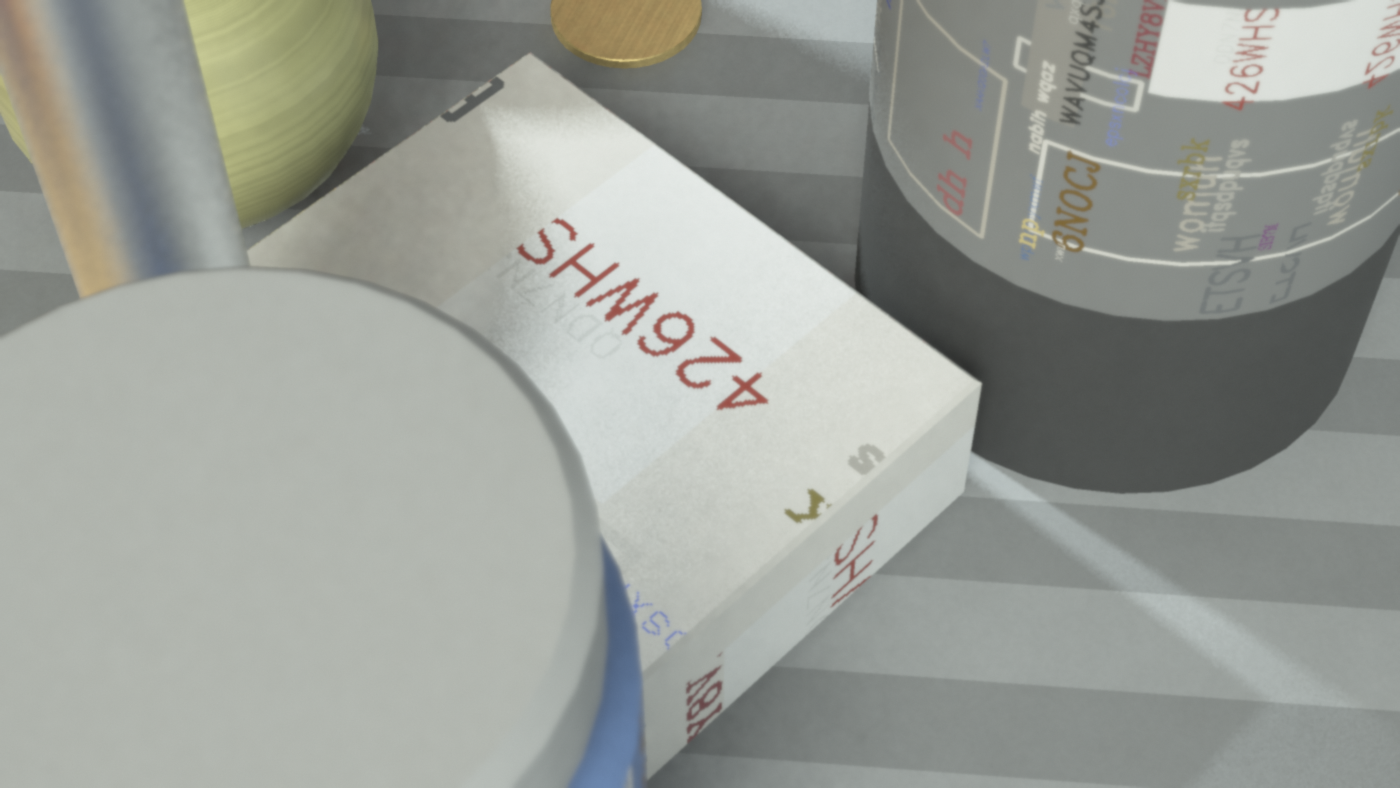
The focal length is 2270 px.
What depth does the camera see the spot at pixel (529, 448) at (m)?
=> approx. 0.176 metres
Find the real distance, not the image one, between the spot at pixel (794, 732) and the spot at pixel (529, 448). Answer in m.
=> approx. 0.134 metres
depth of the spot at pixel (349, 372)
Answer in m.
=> approx. 0.181 metres
